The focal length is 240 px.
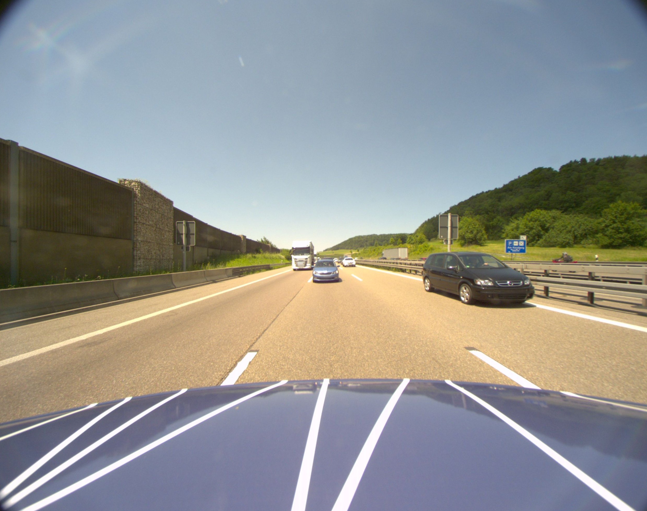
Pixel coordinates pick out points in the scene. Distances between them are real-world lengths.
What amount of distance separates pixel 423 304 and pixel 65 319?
36.9 ft

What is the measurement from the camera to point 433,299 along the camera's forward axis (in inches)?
343

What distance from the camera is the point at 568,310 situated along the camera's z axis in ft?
22.2

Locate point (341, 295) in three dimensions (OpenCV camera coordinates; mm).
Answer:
(791, 1759, 10272)

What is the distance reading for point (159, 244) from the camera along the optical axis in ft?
51.3

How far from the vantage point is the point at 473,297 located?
699 cm

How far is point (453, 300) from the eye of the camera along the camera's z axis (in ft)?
25.2

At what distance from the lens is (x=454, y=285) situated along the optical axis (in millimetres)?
7947

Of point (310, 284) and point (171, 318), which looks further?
point (310, 284)

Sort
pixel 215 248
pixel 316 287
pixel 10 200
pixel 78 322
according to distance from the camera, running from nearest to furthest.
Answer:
pixel 78 322, pixel 10 200, pixel 316 287, pixel 215 248

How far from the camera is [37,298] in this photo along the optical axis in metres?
6.94

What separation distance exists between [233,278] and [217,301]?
11.1m

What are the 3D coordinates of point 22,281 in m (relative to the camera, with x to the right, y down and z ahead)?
(-9.99, 0.87, 7.99)

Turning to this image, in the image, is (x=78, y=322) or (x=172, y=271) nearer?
(x=78, y=322)

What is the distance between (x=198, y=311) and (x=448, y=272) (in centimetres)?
863

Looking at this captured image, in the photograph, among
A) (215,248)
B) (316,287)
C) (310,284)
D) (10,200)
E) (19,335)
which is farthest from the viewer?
(215,248)

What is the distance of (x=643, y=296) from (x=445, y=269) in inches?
182

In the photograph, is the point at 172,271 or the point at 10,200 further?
the point at 172,271

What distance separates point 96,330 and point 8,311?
246 centimetres

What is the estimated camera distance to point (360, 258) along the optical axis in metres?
56.7

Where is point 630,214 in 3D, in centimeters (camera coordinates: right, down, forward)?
(6687, -888, 5081)

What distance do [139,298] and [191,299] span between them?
218cm

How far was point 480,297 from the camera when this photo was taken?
271 inches
